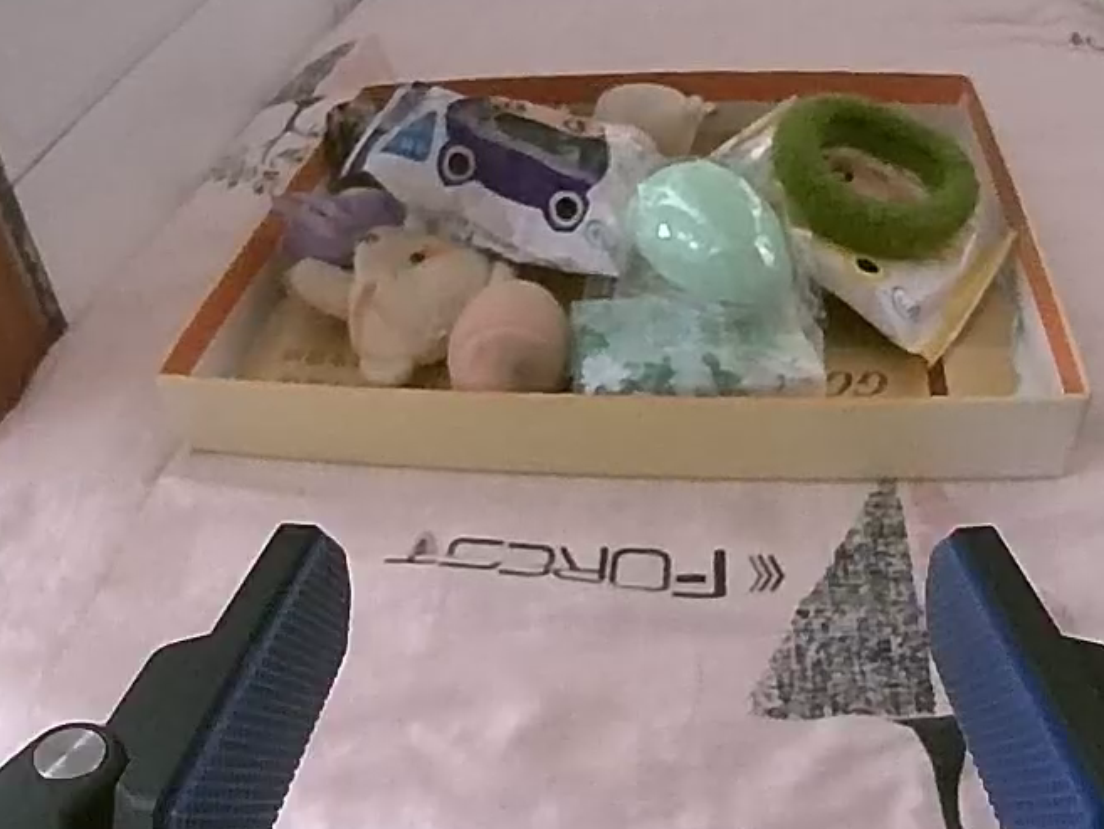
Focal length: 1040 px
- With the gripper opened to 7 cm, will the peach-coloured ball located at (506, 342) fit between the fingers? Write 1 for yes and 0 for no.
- 1
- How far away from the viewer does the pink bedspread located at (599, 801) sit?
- 23.0 cm
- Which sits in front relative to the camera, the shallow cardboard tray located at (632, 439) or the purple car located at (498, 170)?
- The shallow cardboard tray
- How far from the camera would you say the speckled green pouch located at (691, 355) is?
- 31.9 cm
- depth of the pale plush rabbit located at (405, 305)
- 35.1 cm
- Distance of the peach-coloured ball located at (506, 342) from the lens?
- 32.7 cm
